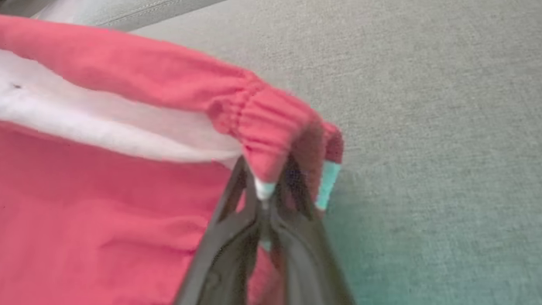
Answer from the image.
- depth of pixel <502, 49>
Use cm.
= 19.1
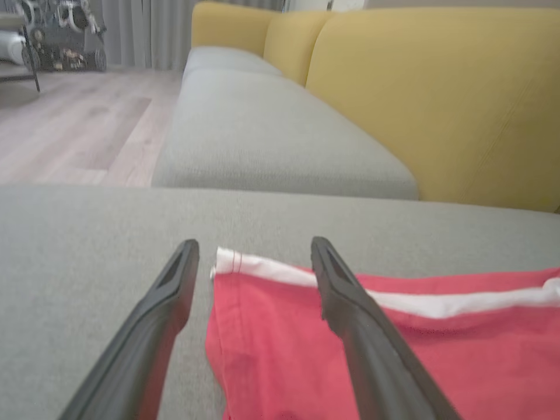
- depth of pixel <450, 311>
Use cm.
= 20.3
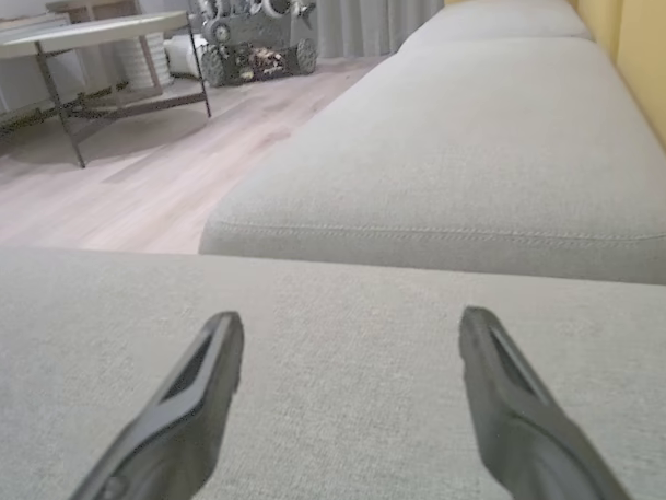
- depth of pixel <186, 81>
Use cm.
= 349.6
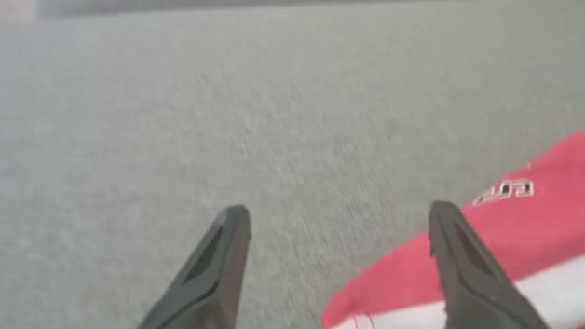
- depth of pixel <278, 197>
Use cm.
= 20.9
